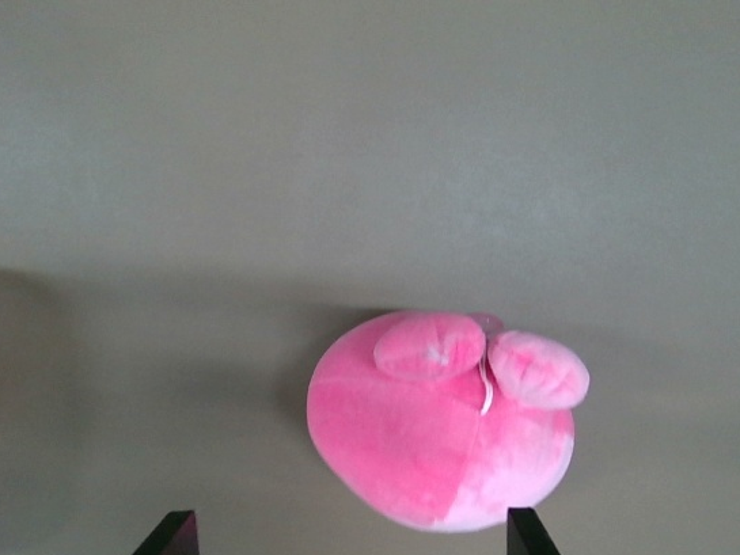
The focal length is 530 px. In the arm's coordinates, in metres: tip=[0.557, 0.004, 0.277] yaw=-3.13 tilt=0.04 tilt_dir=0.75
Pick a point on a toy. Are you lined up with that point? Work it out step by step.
Toy: at (440, 417)
Spot straight below the gripper: (375, 392)
Offset right in the picture ≈ 0.038 m
Offset up in the picture ≈ -0.009 m
Picture right, in the arm's axes = (cos(yaw), sin(yaw)) = (cos(-3.13), sin(-3.13)) = (-1.000, -0.012)
Picture up, in the arm's axes = (-sin(yaw), cos(yaw)) = (0.012, -1.000)
Move = offset right × picture right + offset up × picture up = 0.038 × (-1.000, -0.012) + (-0.009) × (0.012, -1.000) = (-0.038, 0.009) m
New position = tip + move = (0.557, 0.004) + (-0.038, 0.009) = (0.519, 0.013) m
Length of the move = √((-0.038)² + 0.009²) = 0.039 m
Lined up (within 0.02 m)? 0.039 ≥ 0.02, so no
